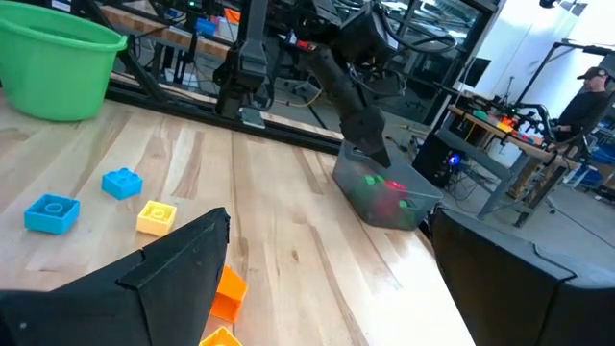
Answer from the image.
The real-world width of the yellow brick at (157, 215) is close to 0.036 metres.
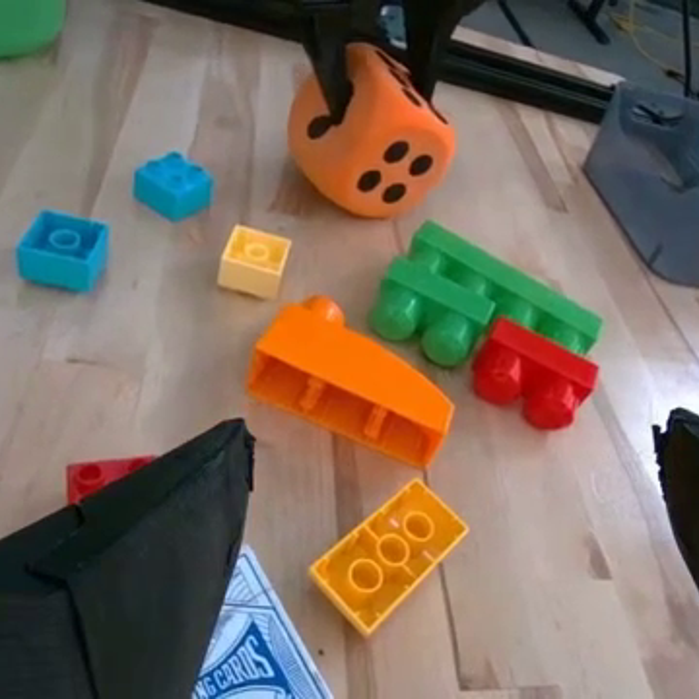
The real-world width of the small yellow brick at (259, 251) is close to 0.033 metres.
